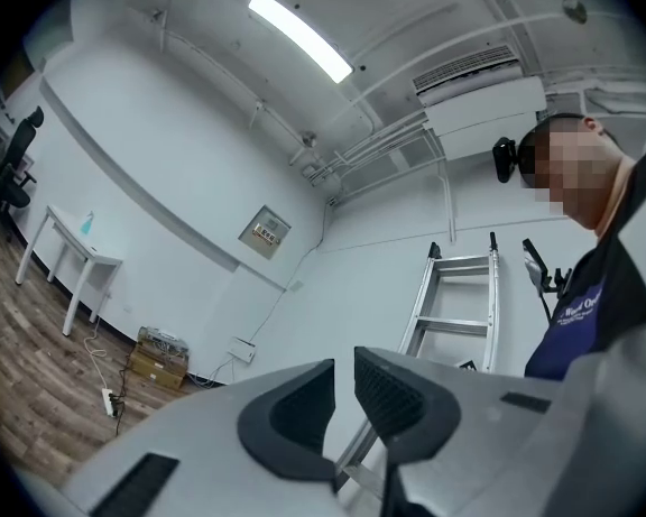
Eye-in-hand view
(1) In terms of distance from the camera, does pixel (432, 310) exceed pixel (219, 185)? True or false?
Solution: false
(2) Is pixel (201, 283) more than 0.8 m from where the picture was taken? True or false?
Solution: true
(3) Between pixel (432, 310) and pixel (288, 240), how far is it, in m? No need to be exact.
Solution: Best guess: 1.9 m.
